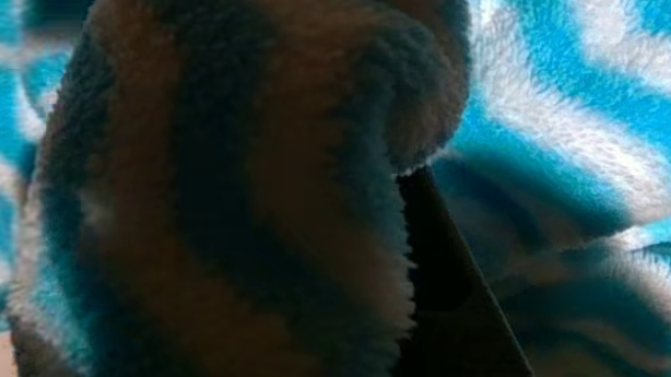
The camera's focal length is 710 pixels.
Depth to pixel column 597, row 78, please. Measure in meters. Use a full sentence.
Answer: In camera coordinates, pixel column 597, row 78 has a depth of 0.189m.
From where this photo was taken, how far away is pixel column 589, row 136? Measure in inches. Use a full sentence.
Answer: The estimated depth of pixel column 589, row 136 from the camera is 7.5in.
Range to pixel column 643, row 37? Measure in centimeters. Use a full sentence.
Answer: Pixel column 643, row 37 is at a depth of 19.1cm.
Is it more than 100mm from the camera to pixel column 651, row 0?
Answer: yep
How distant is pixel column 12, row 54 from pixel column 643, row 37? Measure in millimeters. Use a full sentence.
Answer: The actual distance between pixel column 643, row 37 and pixel column 12, row 54 is close to 168mm.
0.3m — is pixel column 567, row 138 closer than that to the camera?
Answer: yep
